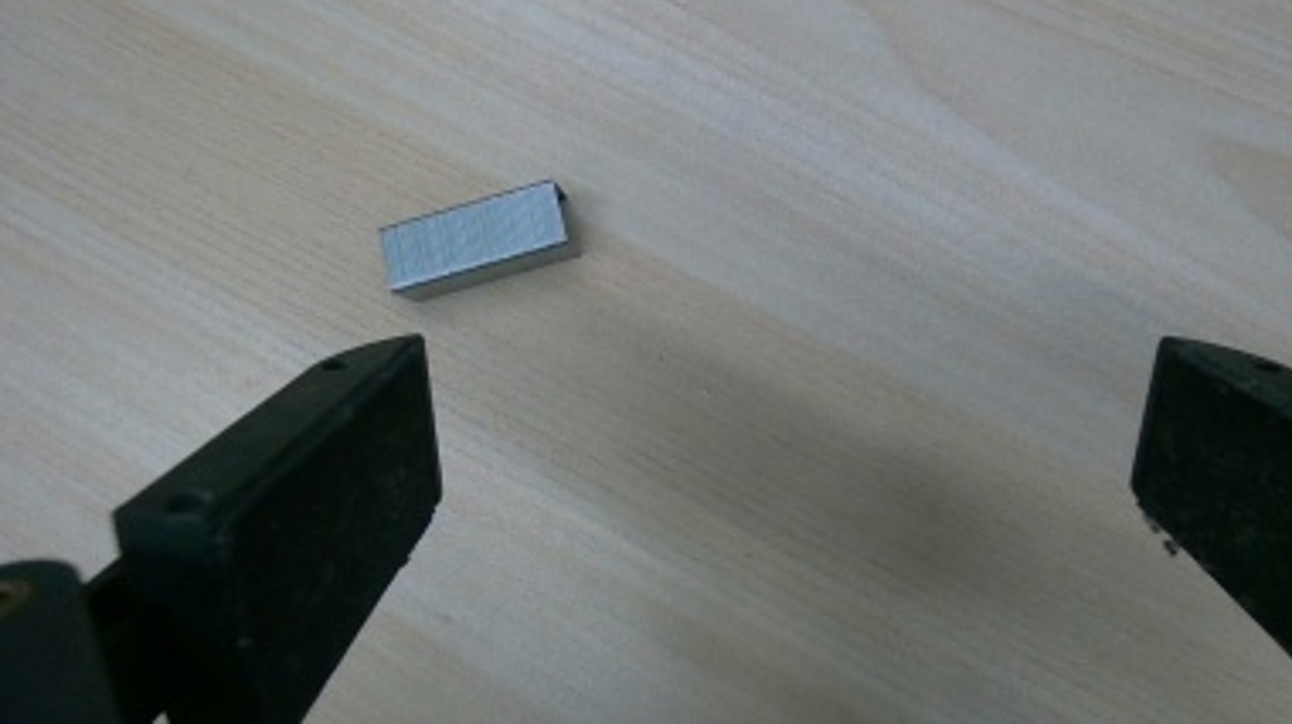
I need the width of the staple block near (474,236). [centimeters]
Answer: 1.5 cm
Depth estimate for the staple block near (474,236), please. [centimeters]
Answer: Depth: 13.2 cm.
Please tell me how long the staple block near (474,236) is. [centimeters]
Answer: About 3.4 cm.
